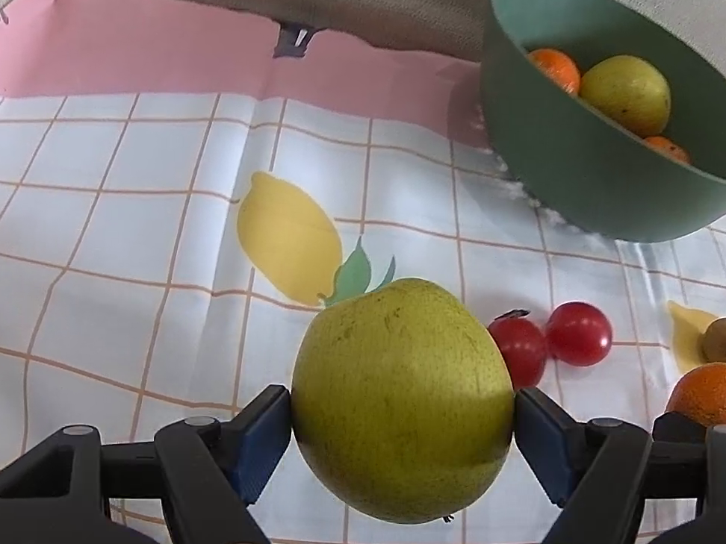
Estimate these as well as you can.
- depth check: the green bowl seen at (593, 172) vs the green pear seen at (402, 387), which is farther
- I'd go with the green bowl.
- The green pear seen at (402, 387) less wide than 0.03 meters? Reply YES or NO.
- NO
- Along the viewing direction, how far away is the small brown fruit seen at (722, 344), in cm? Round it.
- 27 centimeters.
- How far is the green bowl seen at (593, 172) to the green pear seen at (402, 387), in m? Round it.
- Straight line: 0.17 meters.
